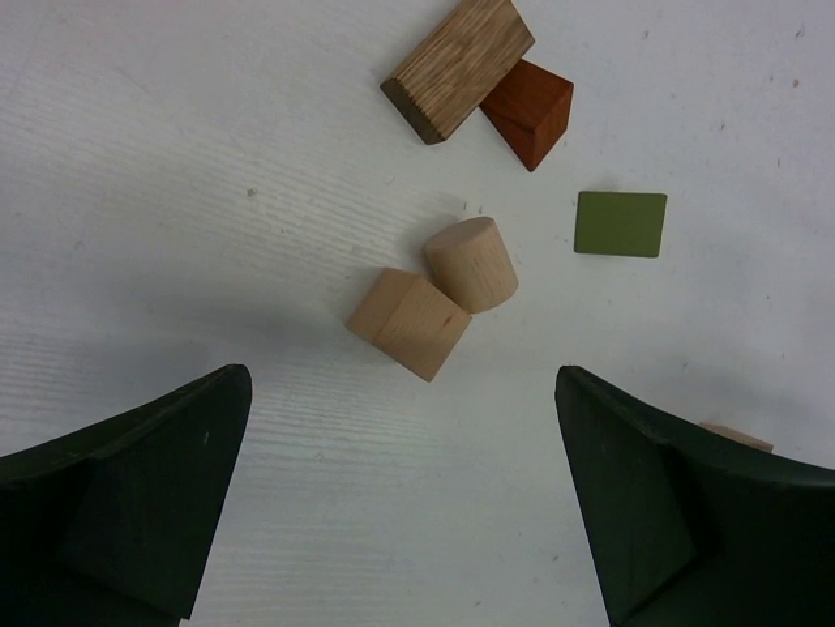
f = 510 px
From the green block at 619,222, the jaws are off to the left as seen in the photo.
Which way the green block at 619,222 moves to reach the tan cylinder, left or right in the image: left.
The side of the image the tan cube at 405,316 must move toward to reach the green block at 619,222 is the right.
